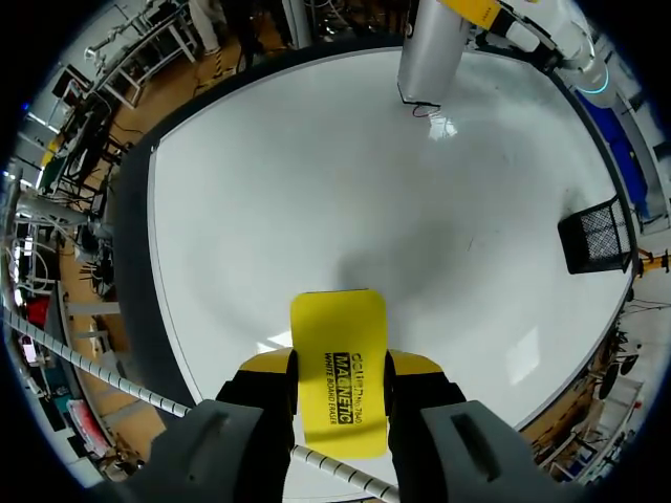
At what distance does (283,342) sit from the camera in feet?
0.61

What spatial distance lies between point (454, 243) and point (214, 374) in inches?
10.99

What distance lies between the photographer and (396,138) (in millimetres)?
202

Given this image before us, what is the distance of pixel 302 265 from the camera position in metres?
0.19

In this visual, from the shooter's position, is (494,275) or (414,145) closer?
(494,275)

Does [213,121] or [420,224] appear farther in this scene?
[213,121]

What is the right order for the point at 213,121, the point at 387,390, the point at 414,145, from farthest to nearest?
the point at 213,121
the point at 414,145
the point at 387,390

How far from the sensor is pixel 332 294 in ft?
0.35

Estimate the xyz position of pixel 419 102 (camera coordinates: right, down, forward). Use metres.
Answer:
(0.094, -0.184, 0.203)

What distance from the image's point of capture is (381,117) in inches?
8.12

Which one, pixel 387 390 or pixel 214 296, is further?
pixel 214 296

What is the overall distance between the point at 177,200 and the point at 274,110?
162 millimetres

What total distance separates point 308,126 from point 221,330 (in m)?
0.23

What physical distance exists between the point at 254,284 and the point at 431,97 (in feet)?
0.90

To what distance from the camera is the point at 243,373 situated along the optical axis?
7.3 cm

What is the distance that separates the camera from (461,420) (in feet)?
0.14

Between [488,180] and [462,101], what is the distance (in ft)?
0.41

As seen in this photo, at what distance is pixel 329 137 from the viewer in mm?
206

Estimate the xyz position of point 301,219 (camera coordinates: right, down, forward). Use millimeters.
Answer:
(-36, -34, 197)

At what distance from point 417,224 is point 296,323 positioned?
14.1 cm

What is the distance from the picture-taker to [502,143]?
0.641ft

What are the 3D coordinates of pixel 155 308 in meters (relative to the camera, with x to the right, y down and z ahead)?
(-0.231, 0.065, 0.199)

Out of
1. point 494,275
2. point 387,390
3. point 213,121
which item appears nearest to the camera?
point 387,390
